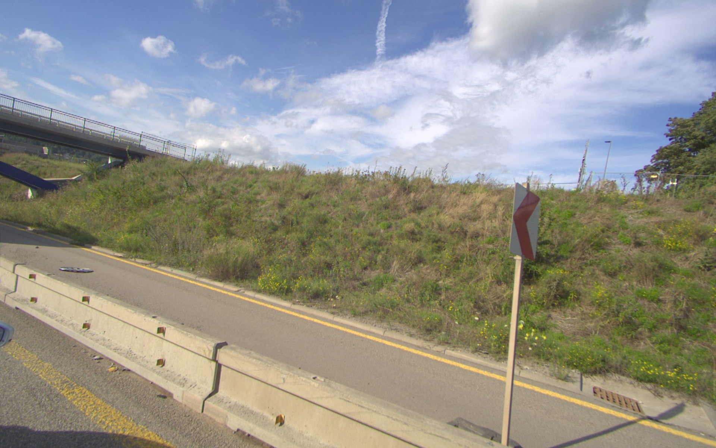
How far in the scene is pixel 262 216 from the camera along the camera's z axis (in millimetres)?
15347

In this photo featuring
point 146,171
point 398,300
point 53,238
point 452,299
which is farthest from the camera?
point 146,171

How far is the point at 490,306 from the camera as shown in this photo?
7.69m

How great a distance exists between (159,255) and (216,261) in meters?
3.45

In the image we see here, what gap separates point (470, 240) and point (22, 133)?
40.3 m

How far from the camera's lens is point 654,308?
25.0 feet

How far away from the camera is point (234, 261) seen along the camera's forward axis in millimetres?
8425

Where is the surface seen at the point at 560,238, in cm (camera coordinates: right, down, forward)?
(553, 10, 1013)

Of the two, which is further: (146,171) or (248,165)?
(146,171)

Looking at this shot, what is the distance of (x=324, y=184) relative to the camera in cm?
1790

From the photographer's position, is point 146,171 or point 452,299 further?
point 146,171

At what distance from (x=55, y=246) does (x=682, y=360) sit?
1540 cm

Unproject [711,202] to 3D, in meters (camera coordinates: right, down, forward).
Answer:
(10.14, -0.87, 10.60)

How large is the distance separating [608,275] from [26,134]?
43738 millimetres

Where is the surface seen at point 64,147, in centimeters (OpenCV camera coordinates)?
(-3235, -913, 4039)

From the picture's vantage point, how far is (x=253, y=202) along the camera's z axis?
55.7 feet

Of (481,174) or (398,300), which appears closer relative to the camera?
(398,300)

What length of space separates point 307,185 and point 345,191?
218 cm

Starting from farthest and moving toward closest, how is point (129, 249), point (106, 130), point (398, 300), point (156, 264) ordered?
1. point (106, 130)
2. point (129, 249)
3. point (156, 264)
4. point (398, 300)

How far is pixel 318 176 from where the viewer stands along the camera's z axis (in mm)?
19709

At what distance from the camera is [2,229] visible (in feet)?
44.7

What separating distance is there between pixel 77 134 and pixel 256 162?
73.2ft

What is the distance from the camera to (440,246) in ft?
35.5
